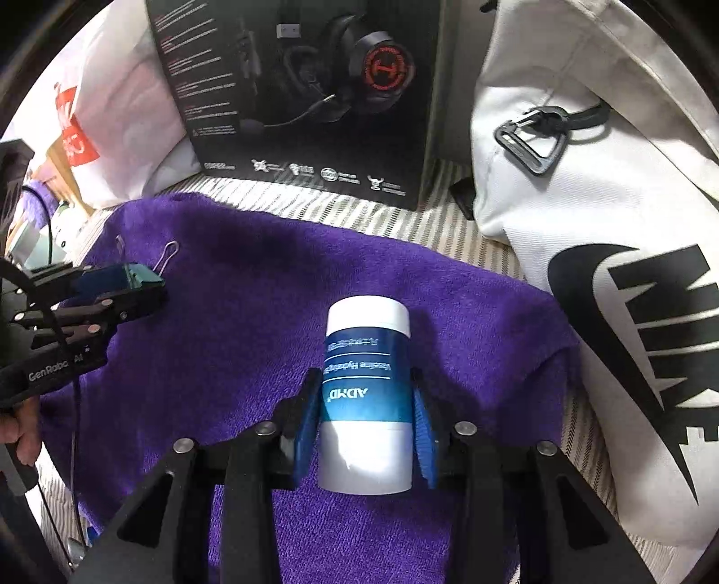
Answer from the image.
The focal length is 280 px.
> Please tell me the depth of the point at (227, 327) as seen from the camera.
14.0 centimetres
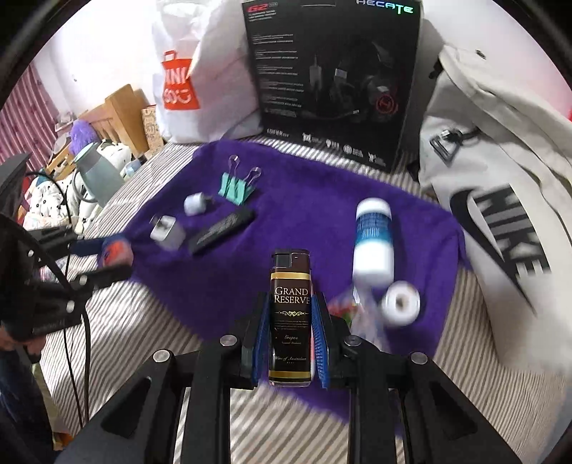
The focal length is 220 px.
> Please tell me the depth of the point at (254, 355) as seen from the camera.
7.0 centimetres
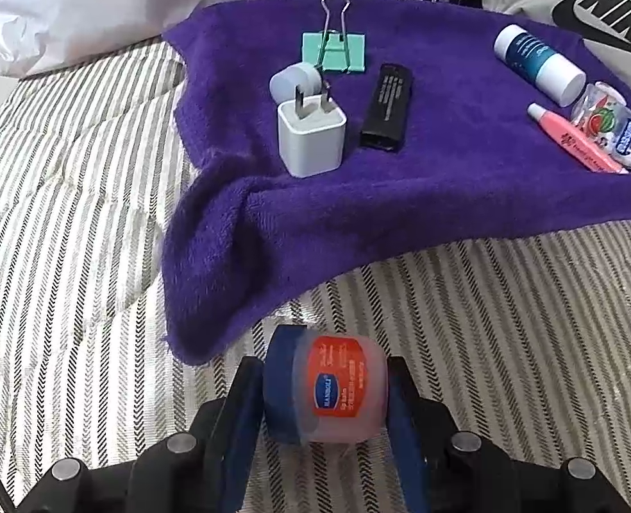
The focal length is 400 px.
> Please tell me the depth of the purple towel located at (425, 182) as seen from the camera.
14.4 centimetres
